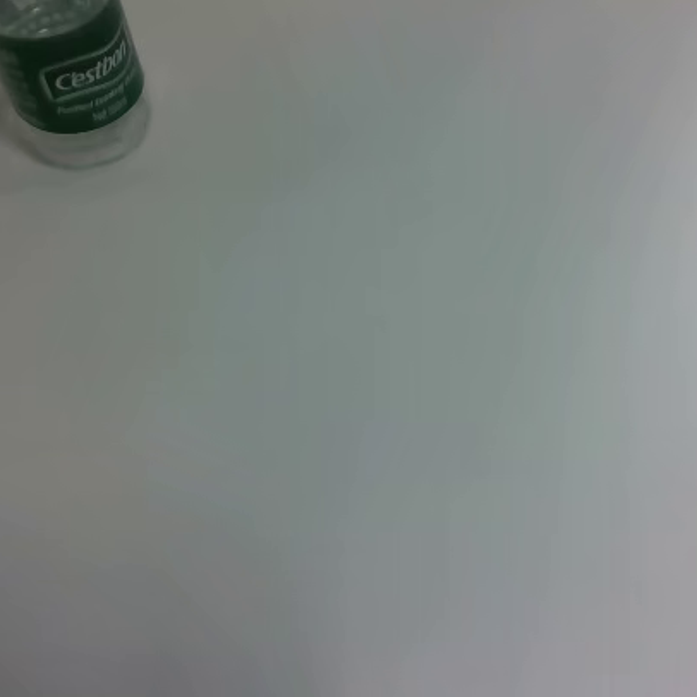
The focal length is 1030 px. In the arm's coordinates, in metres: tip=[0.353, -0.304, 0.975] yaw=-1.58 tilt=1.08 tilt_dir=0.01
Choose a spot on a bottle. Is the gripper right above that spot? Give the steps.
Bottle: at (48, 36)
Where the gripper would land: below the picture
Error right in the picture ≈ -0.130 m
Error up in the picture ≈ 0.283 m
Picture right, in the arm's axes = (cos(yaw), sin(yaw)) = (cos(-1.58), sin(-1.58)) = (-0.009, -1.000)
Picture up, in the arm's axes = (-sin(yaw), cos(yaw)) = (1.000, -0.009)
Move = error right × picture right + error up × picture up = -0.130 × (-0.009, -1.000) + 0.283 × (1.000, -0.009) = (0.284, 0.127) m
Target = tip + move = (0.353, -0.304) + (0.284, 0.127) = (0.637, -0.177) m
Length of the move = √(0.284² + 0.127²) = 0.311 m
Lined up (within 0.02 m)? 0.311 ≥ 0.02, so no
